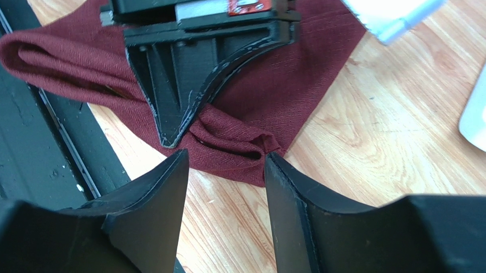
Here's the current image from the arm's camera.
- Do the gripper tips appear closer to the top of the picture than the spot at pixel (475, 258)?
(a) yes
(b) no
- a
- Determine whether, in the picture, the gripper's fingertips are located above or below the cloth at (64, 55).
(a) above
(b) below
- b
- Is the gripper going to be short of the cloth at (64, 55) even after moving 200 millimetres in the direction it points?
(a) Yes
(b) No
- b
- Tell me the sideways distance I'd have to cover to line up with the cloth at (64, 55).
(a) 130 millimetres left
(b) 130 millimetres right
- a
